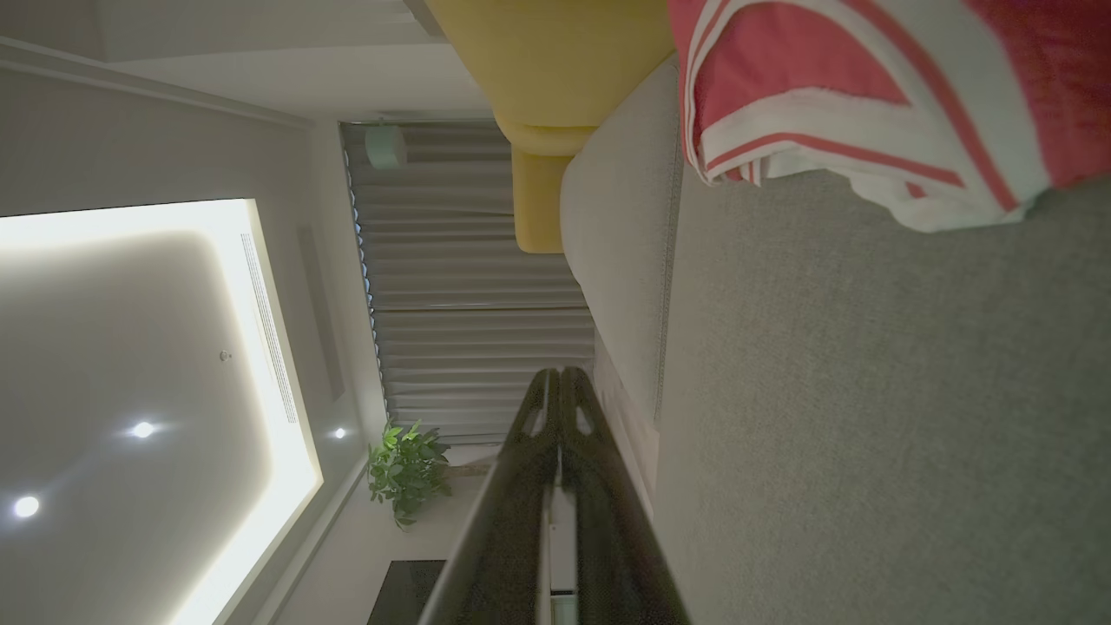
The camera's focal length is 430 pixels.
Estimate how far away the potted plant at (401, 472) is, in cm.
362.0
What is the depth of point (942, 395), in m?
0.129
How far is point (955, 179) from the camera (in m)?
0.106
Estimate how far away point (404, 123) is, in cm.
325.3
